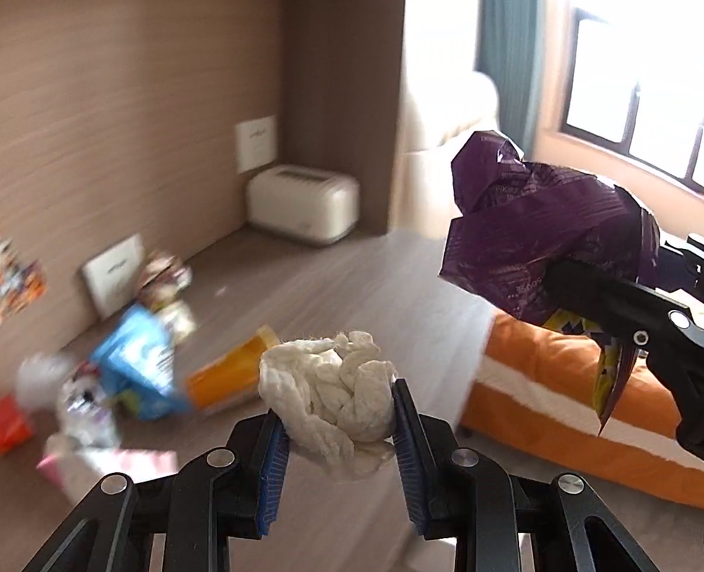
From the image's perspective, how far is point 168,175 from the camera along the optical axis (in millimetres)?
427

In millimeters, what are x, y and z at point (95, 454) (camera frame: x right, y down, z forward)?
(-200, 129, 205)

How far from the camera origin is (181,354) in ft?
1.18

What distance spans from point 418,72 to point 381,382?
2.870 ft

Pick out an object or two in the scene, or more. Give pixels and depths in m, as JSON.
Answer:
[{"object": "orange cup", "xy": [226, 376], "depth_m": 0.295}, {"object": "blue bag", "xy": [136, 362], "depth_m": 0.266}, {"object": "cream toaster-like box", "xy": [302, 204], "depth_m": 0.536}, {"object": "pink-white pouch", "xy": [109, 461], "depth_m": 0.208}, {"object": "crumpled white tissue", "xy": [331, 392], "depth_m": 0.101}, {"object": "wooden desk", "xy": [337, 289], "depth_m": 0.476}]

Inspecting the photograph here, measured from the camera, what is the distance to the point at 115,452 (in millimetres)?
217

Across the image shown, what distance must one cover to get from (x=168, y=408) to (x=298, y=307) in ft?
0.68

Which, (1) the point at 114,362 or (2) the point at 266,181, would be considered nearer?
(1) the point at 114,362

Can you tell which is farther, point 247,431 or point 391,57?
point 391,57

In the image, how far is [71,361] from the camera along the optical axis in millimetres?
296

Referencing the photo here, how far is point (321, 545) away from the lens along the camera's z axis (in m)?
0.21

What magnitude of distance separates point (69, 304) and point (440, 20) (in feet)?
5.18

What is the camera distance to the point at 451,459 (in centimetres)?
7.3

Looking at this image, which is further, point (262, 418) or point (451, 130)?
point (451, 130)

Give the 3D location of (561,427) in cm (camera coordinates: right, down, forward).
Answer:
(60.0, 38.9, 83.5)

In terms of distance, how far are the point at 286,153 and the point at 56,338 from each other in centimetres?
49.0

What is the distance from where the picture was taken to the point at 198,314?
416mm

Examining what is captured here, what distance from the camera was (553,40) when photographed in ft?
5.50
